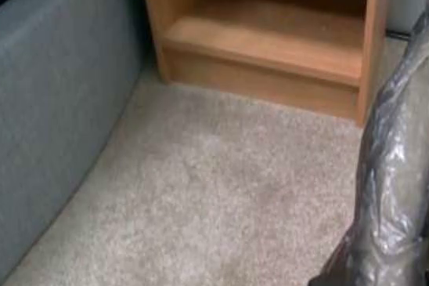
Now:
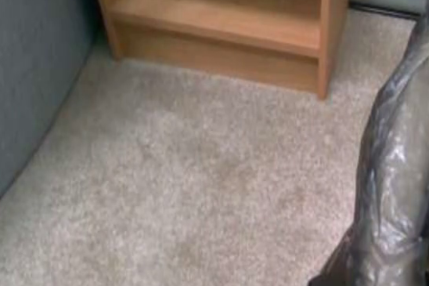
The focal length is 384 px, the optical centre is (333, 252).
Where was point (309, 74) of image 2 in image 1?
[348, 101]
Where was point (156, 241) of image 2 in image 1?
[203, 261]
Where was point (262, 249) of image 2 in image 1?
[304, 274]
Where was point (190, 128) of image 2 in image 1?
[234, 152]
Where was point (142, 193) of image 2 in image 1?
[189, 214]
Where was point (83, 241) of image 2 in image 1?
[134, 258]
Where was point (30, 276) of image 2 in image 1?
out of view
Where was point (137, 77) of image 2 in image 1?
[183, 100]
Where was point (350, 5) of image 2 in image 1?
[387, 34]
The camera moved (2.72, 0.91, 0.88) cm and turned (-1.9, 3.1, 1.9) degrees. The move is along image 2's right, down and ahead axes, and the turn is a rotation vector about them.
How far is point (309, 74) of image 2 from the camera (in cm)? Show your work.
Same point in image 1: (348, 101)
Lens distortion: small, but non-square pixels can throw off triangulation
Estimated depth ≈ 69.9 cm
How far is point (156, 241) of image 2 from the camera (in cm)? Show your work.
Same point in image 1: (203, 261)
Lens distortion: small
With the camera's turn undone = (203, 261) rotated by (1.9, -3.1, -1.9) degrees = (180, 253)
Disparity in x = 180 − 156 = 24 px
Pixels from centre = 180 − 333 = -153 px
Depth = (focal length × move right − pixels from centre × move ahead) / disparity = (384 × 2.72 − (-153) × 0.88) / 24 = (1044.48 − (-134.64)) / 24 = 1179.12 / 24 = 49.1 cm
